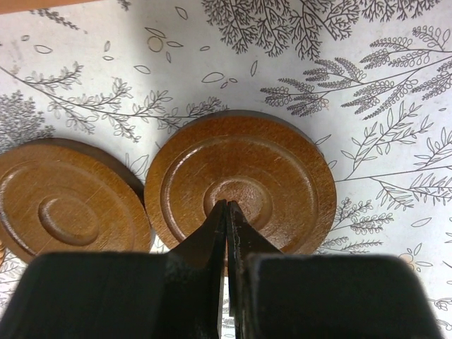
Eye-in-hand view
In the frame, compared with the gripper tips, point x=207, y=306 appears lower.
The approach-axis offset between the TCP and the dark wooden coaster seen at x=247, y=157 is 1.8 centimeters.
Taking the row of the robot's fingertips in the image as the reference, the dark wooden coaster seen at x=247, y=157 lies above it.
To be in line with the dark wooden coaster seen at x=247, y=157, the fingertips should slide 1.1 centimeters right.
